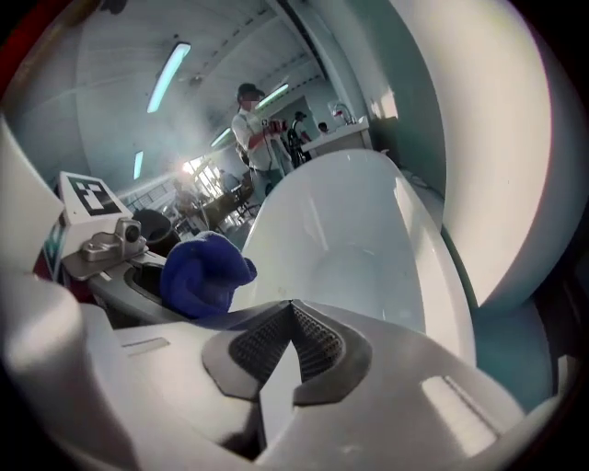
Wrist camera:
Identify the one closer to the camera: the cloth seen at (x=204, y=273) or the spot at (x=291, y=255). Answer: Pretty sure it's the cloth seen at (x=204, y=273).
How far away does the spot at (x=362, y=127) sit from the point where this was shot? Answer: That's 73.4 cm.
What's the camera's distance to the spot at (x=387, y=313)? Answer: It's 47.6 cm away.
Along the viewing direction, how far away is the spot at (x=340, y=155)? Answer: It's about 73.4 cm away.
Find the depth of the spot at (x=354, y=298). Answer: The depth is 60.6 cm.
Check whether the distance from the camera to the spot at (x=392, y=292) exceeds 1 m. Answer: No
